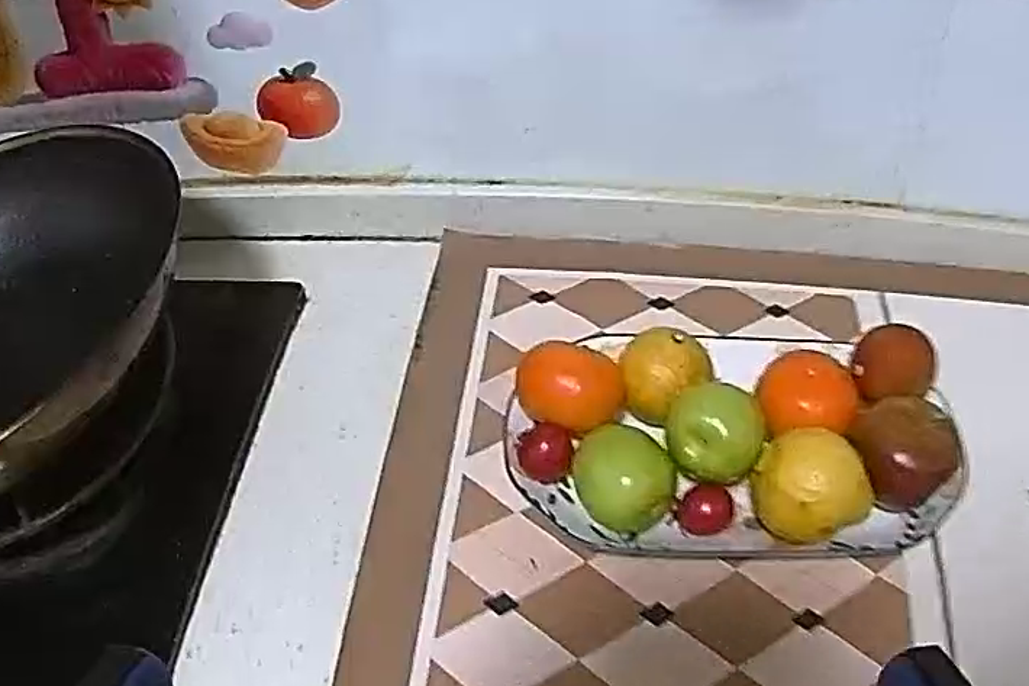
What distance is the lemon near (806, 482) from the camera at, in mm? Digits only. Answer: 443
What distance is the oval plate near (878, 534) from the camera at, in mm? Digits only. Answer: 472
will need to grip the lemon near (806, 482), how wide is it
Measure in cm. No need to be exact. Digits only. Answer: 6
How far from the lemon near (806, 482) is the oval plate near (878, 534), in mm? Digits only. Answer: 71
